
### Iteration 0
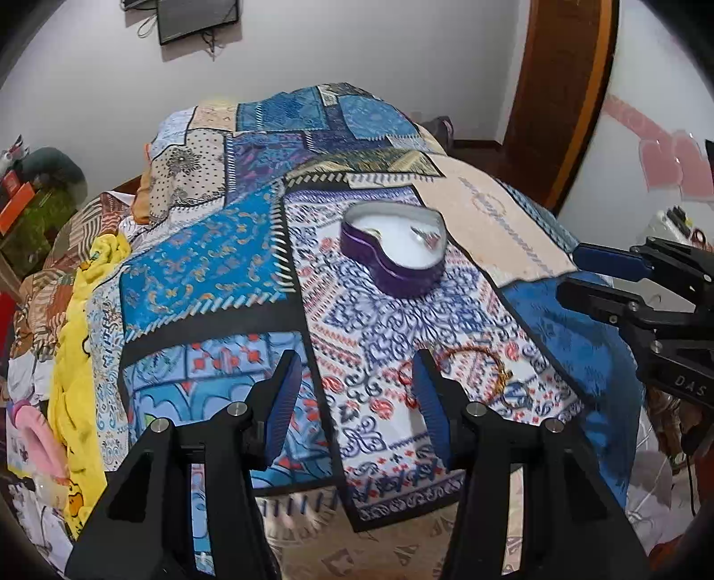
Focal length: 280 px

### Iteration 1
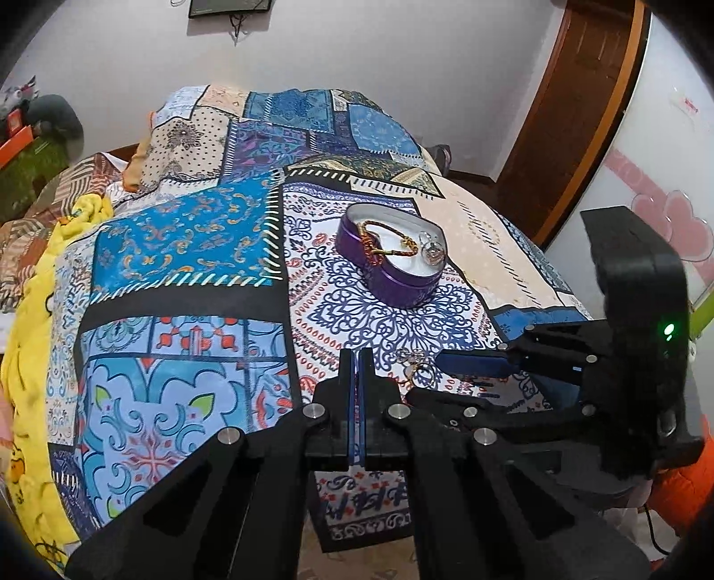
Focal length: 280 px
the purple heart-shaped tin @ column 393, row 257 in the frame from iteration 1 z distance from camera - 21.1 cm.

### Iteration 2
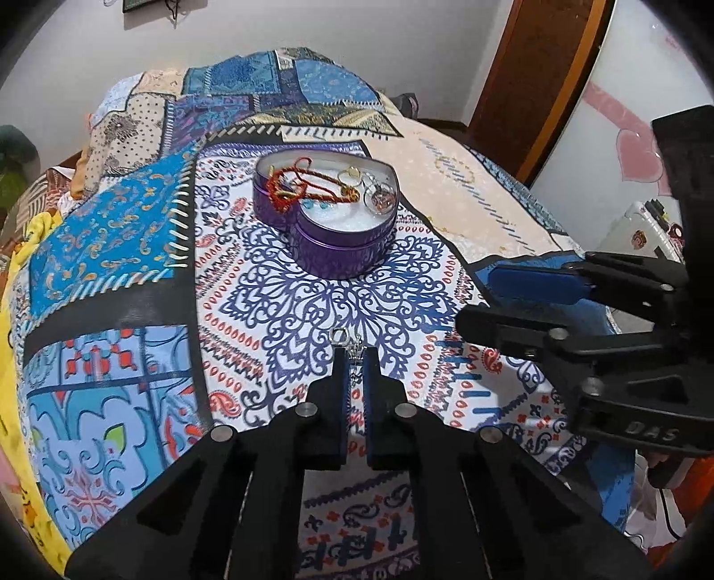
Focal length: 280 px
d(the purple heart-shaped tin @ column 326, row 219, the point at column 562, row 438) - 16.6 cm.
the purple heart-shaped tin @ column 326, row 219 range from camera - 13.8 cm.
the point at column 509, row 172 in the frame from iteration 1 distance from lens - 182.0 cm.
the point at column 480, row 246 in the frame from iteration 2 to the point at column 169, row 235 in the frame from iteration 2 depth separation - 3.3 cm.
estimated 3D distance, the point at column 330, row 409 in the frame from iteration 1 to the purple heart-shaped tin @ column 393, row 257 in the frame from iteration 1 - 14.9 cm.
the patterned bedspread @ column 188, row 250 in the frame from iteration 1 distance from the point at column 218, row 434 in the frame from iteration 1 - 19.6 cm.
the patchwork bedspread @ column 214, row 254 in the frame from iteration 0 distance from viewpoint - 26.2 cm.
